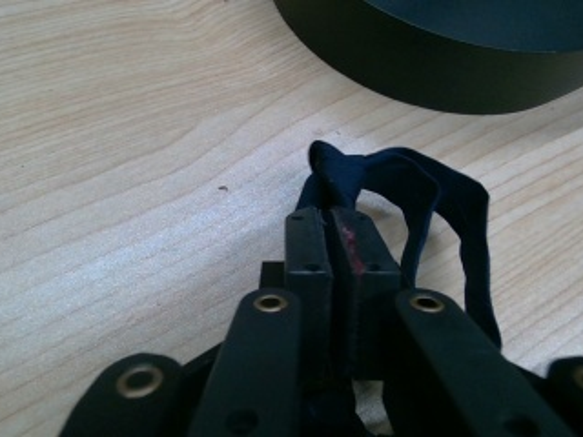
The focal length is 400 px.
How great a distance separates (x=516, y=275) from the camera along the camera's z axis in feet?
0.398

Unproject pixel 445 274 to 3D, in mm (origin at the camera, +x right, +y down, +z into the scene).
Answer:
(40, 15, 104)

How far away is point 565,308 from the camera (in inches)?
4.68

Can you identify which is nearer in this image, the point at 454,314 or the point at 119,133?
the point at 454,314

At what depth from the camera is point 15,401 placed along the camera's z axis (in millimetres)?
96

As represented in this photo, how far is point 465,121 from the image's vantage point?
144 millimetres

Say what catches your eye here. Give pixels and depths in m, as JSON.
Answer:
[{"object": "pale wood-grain tabletop", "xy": [84, 182], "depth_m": 0.120}]

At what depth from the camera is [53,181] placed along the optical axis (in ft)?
0.393

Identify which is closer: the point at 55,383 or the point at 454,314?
the point at 454,314

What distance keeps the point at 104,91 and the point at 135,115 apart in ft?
0.050

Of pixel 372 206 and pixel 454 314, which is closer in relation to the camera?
pixel 454 314

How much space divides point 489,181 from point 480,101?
2.8cm

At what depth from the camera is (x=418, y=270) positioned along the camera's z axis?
10.3 cm

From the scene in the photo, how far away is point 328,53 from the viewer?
0.474 feet

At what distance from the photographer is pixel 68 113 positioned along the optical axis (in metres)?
0.129

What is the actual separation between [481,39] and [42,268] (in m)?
0.144

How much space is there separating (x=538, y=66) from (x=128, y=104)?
13.2 cm

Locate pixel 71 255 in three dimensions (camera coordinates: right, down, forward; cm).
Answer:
(-6.3, 1.1, 11.1)
